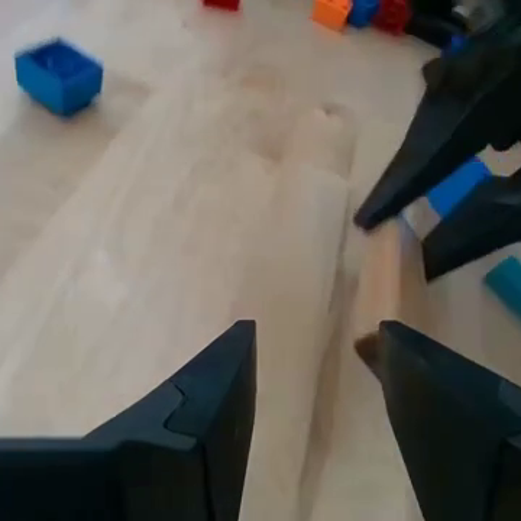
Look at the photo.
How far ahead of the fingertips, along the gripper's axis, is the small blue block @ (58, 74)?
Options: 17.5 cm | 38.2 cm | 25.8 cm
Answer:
17.5 cm
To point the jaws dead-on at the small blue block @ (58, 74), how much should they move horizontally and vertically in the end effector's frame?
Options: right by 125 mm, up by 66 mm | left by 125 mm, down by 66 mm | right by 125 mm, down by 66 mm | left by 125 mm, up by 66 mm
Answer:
left by 125 mm, up by 66 mm
